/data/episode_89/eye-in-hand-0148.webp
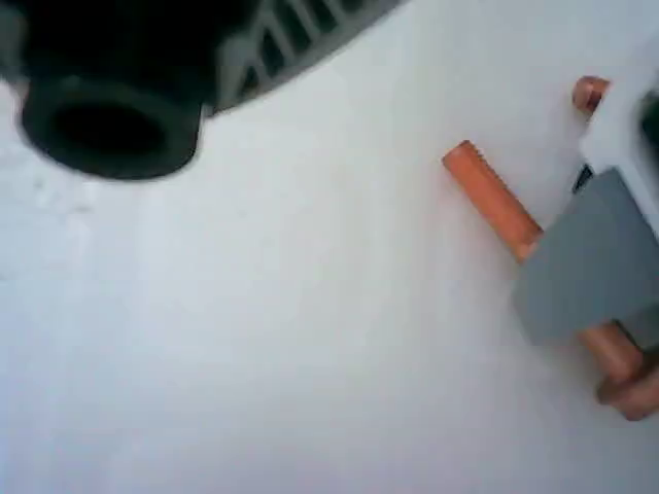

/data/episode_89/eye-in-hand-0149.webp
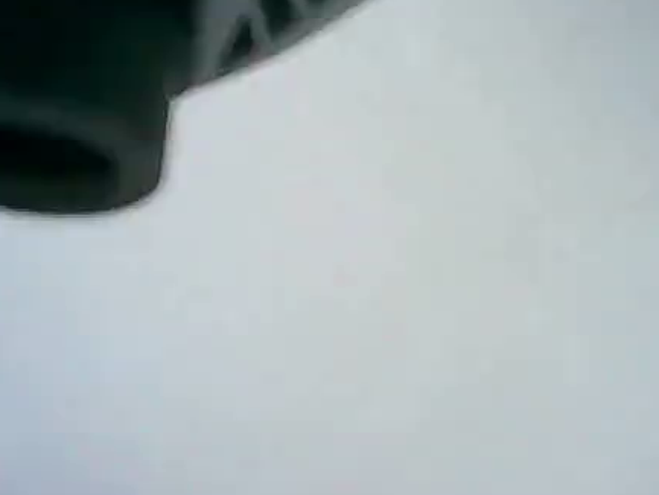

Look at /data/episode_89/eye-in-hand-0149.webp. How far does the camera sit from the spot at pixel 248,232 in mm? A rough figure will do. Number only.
208

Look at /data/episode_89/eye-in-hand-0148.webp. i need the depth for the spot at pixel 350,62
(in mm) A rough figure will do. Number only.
230

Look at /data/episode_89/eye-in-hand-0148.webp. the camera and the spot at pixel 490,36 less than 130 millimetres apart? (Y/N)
N

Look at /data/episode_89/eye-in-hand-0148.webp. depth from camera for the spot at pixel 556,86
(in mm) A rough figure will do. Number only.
222

